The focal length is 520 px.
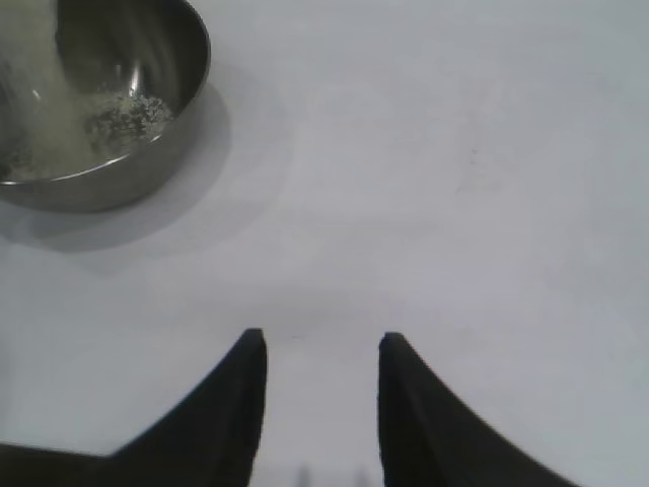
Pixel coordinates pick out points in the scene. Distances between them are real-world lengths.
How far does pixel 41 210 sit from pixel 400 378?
0.972ft

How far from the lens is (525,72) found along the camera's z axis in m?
0.409

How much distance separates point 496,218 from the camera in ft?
1.110

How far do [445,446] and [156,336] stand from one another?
0.254 metres

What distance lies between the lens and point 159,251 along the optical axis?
1.087ft

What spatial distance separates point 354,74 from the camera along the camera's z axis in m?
0.413

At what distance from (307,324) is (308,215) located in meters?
0.076

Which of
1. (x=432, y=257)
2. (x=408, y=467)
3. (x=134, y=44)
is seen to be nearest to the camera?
(x=408, y=467)

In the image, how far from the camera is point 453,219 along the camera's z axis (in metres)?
0.339

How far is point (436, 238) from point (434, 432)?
0.258 m

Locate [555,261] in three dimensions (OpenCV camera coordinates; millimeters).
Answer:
(139, 18, 321)

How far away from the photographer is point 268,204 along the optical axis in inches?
13.72

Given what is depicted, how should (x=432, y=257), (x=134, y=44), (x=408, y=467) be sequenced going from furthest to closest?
(x=134, y=44), (x=432, y=257), (x=408, y=467)

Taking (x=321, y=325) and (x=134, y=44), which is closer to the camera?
(x=321, y=325)

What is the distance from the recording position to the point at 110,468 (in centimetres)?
6.7

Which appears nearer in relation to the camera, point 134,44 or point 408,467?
point 408,467

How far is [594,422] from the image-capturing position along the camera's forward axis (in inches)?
10.67

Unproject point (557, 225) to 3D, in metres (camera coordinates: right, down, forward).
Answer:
(0.146, -0.004, 0.334)

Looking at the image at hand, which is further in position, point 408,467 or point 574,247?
point 574,247

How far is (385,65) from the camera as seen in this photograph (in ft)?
1.368

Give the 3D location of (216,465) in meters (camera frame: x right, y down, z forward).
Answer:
(-0.015, 0.031, 0.070)

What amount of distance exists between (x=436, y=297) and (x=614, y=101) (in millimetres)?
217

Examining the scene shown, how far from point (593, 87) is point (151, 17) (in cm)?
33.0
